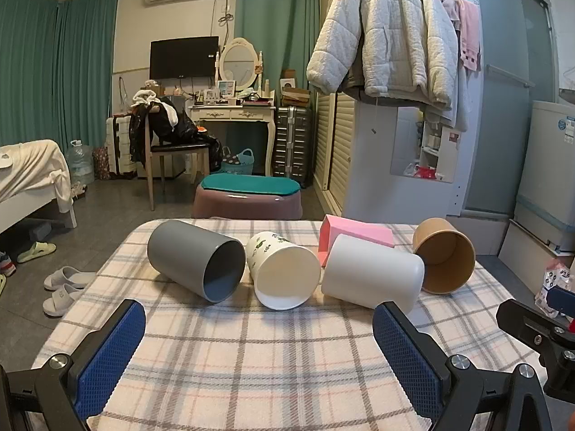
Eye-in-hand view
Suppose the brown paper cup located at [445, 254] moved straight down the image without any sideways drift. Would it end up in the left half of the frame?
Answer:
no
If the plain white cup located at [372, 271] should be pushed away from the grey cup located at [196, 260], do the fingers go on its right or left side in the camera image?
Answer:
left
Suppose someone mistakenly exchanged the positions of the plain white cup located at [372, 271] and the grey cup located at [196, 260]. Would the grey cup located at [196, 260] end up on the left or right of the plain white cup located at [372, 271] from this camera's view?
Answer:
right
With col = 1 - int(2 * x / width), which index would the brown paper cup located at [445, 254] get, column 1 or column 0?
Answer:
column 0
